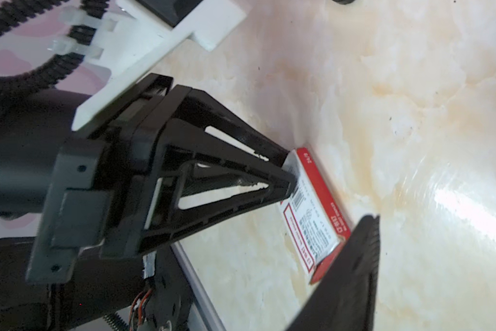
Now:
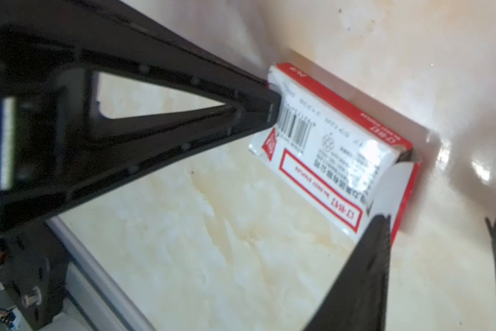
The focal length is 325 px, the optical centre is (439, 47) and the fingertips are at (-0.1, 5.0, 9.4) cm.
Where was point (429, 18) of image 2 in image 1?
[447, 128]
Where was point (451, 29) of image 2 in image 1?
[462, 137]
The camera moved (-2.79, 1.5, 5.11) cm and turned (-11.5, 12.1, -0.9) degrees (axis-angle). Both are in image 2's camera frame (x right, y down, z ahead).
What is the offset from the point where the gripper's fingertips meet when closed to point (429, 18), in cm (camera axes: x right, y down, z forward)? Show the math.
Match in image 1: (447, 128)
Lens distortion: small
Corrected for the turn = (447, 128) rotated by (11.5, -12.1, 0.9) degrees = (377, 61)
Disparity in x = 377 - 429 = -52 px
Pixels from centre = 377 - 439 = -62 px
Depth = (focal length · move right - pixels from centre · move ahead) / disparity = (325 · (-2.79) - (-62) · 5.11) / (-52) = (-906.75 - (-316.82)) / (-52) = -589.93 / (-52) = 11.3 cm
Right of the camera = (x - centre x) · depth / focal length = (429 - 439) · 11.3 / 325 = -0.3 cm
Down from the camera = (y - centre y) · depth / focal length = (18 - 47) · 11.3 / 325 = -1.0 cm
From the fingertips = (right, down, depth) - fingertips = (-0.3, -1.0, 11.3) - (-0.1, 5.0, 9.4) = (-0.2, -6.0, 1.9) cm
Between the fingers? no
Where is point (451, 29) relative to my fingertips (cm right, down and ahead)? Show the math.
Match in image 1: (462, 137)
Lens distortion: small
Corrected for the turn = (462, 137) rotated by (11.5, -12.1, 0.9) degrees = (392, 70)
Disparity in x = 392 - 451 = -59 px
Pixels from centre = 392 - 439 = -47 px
Depth = (focal length · move right - pixels from centre · move ahead) / disparity = (325 · (-2.79) - (-47) · 5.11) / (-59) = (-906.75 - (-240.17)) / (-59) = -666.58 / (-59) = 11.3 cm
Right of the camera = (x - centre x) · depth / focal length = (451 - 439) · 11.3 / 325 = 0.4 cm
Down from the camera = (y - centre y) · depth / focal length = (29 - 47) · 11.3 / 325 = -0.6 cm
From the fingertips = (right, down, depth) - fingertips = (0.4, -0.6, 11.3) - (-0.1, 5.0, 9.4) = (0.5, -5.6, 1.9) cm
Between the fingers? no
